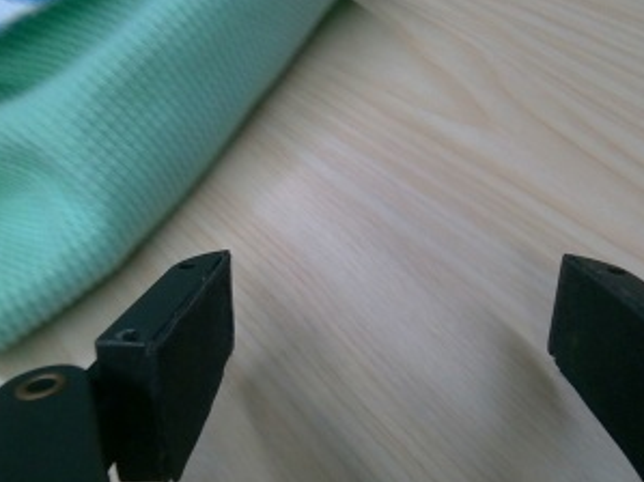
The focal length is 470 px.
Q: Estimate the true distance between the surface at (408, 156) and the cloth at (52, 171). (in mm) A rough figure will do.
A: The surface at (408, 156) and the cloth at (52, 171) sit about 97 mm from each other.
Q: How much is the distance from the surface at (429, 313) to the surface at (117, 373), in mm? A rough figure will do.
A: distance from the surface at (429, 313) to the surface at (117, 373) is roughly 77 mm
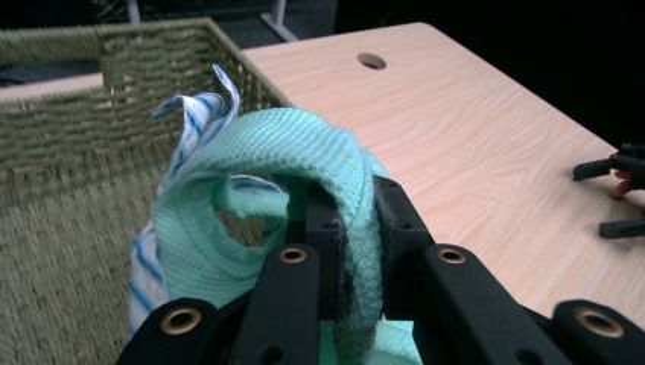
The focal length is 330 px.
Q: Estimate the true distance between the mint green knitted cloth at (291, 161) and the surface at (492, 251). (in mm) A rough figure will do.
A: The mint green knitted cloth at (291, 161) and the surface at (492, 251) sit about 313 mm from each other.
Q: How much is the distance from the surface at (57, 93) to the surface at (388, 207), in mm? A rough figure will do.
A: distance from the surface at (57, 93) to the surface at (388, 207) is roughly 279 mm
